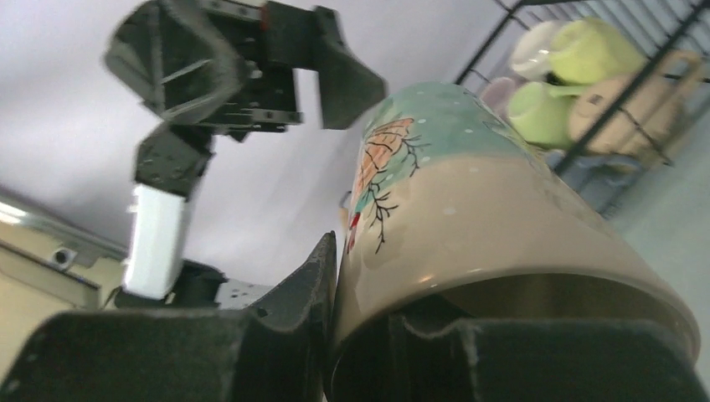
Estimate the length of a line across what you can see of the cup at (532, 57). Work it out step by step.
Physical span ≈ 8.4 cm
Endpoints: (526, 78), (543, 22)
Span in the image = √((543 − 526)² + (78 − 22)²) = 59 px
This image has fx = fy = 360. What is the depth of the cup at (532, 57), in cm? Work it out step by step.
Depth = focal length × physical span ÷ span in the image = 360 × 8.4 ÷ 59 = 51.3 cm
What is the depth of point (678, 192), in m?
0.383
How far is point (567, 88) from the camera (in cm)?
44.8
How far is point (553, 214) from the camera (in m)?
0.083
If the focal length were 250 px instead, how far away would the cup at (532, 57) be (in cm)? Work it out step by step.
Depth = focal length × physical span ÷ span in the image = 250 × 8.4 ÷ 59 = 35.6 cm
